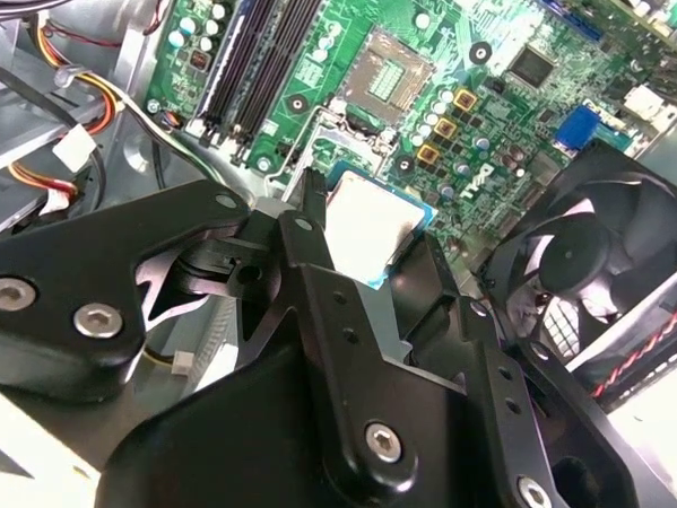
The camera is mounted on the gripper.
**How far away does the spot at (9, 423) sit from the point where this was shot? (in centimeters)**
6.1 cm.

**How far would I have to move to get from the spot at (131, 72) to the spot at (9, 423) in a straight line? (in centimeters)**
24.6 cm.

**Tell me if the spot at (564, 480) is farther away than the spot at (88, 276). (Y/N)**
Y.

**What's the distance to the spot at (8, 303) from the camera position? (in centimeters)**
6.1 cm.

